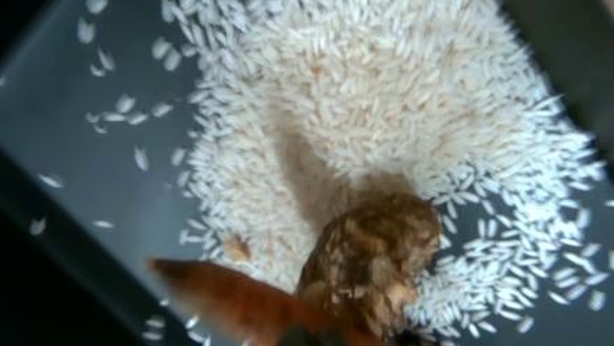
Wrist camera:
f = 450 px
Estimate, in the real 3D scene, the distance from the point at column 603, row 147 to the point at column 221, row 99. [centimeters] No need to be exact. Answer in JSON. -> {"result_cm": 11}
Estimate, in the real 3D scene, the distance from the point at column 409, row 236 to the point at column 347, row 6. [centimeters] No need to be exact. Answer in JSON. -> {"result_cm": 7}
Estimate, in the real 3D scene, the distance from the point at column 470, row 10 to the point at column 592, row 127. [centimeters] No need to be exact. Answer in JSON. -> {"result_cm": 5}
